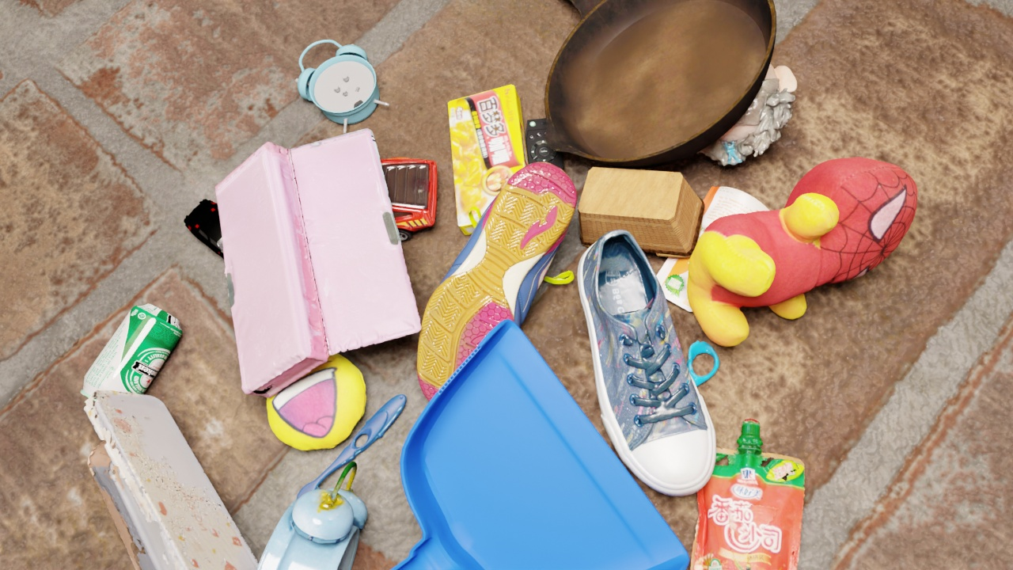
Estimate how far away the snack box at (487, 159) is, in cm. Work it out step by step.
Edge pixels: (459, 97), (470, 234)
Actual span ≈ 14.1 cm
Span in pixels = √((470 − 459)² + (234 − 97)²) = 137 px
Focal length ≈ 730 px
Distance = focal length × actual span / span in pixels = 730 × 14.1 / 137 = 75.1 cm
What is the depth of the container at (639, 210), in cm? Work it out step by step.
Edge pixels: (577, 210), (702, 210)
Actual span ≈ 11.7 cm
Span in pixels = 702 − 577 = 125 px
Distance = focal length × actual span / span in pixels = 730 × 11.7 / 125 = 68.3 cm
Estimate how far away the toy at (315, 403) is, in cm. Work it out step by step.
Edge pixels: (274, 435), (362, 375)
Actual span ≈ 9.8 cm
Span in pixels = √((362 − 274)² + (435 − 375)²) = 107 px
Distance = focal length × actual span / span in pixels = 730 × 9.8 / 107 = 66.9 cm
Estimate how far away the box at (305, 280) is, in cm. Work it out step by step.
Edge pixels: (270, 143), (324, 363)
Actual span ≈ 20.8 cm
Span in pixels = √((324 − 270)² + (363 − 143)²) = 227 px
Distance = focal length × actual span / span in pixels = 730 × 20.8 / 227 = 66.9 cm
